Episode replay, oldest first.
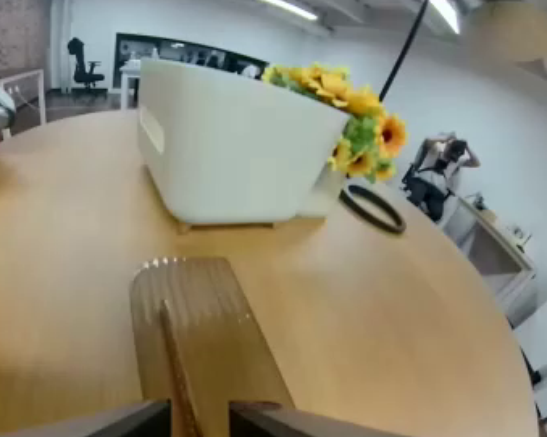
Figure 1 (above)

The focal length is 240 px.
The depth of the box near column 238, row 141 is 18 cm.
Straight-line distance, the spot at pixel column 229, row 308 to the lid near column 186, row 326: 4 cm.
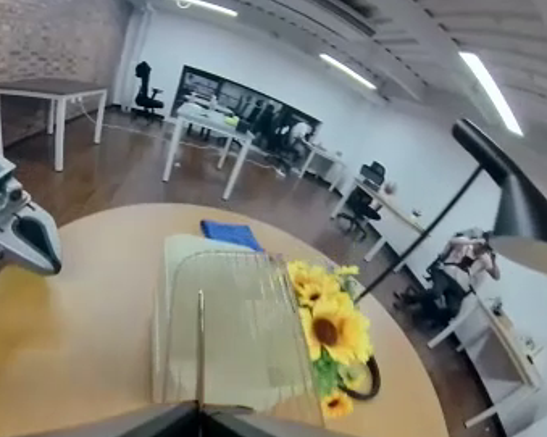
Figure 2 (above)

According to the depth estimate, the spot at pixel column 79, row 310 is 26 cm from the camera.
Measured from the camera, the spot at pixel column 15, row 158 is 169 cm away.
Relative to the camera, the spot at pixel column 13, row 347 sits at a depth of 16 cm.
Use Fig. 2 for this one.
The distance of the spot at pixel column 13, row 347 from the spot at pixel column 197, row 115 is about 275 cm.
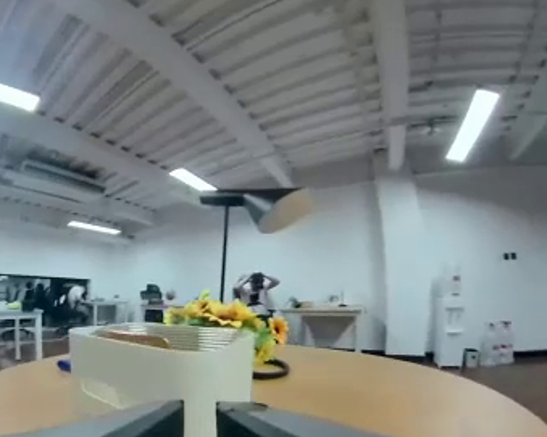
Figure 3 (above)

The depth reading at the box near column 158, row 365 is 16 cm.
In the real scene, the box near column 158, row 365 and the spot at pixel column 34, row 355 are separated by 402 cm, point to point.
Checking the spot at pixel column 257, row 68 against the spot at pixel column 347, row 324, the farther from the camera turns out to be the spot at pixel column 347, row 324.
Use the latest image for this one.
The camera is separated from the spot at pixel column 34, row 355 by 193 cm.
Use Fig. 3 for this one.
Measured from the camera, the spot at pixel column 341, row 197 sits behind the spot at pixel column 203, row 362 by 425 cm.
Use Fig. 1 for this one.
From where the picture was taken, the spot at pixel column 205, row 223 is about 22 cm away.
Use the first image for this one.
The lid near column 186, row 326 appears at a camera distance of 14 cm.
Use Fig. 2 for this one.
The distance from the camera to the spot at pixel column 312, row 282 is 32 cm.
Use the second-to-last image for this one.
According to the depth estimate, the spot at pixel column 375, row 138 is 557 cm from the camera.
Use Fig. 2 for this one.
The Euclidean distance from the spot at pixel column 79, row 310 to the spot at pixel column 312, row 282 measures 34 cm.
